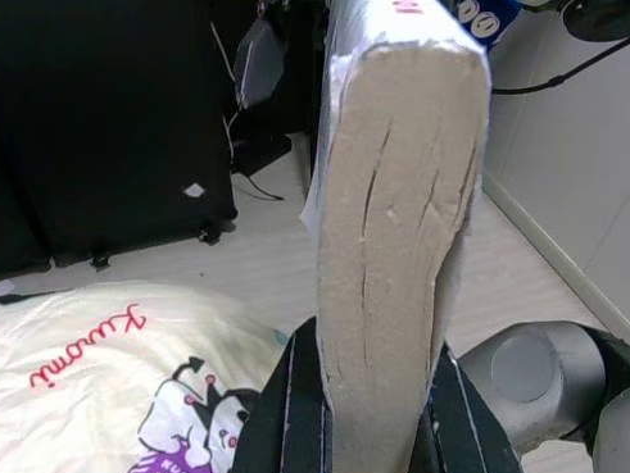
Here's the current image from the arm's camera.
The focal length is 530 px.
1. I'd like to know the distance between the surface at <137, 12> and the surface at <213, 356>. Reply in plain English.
The Euclidean distance from the surface at <137, 12> to the surface at <213, 356> measures 23.8 inches.
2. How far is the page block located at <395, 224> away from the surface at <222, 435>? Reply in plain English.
The page block located at <395, 224> and the surface at <222, 435> sit about 20.2 inches from each other.
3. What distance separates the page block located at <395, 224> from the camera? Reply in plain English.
In this image, the depth of the page block located at <395, 224> is roughly 2.4 inches.
